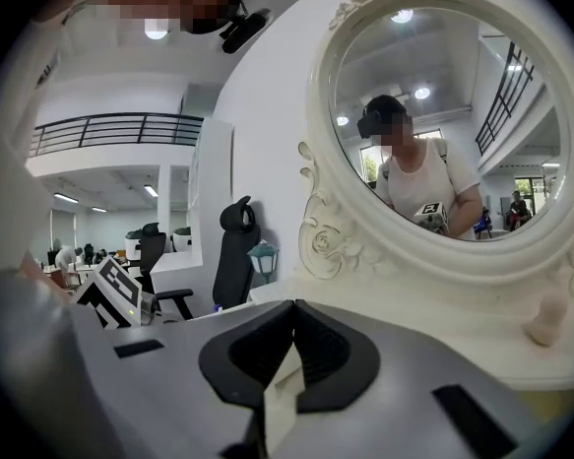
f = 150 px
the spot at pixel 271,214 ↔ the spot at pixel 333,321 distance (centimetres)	58
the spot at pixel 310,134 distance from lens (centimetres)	28
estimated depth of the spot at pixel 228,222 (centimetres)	75
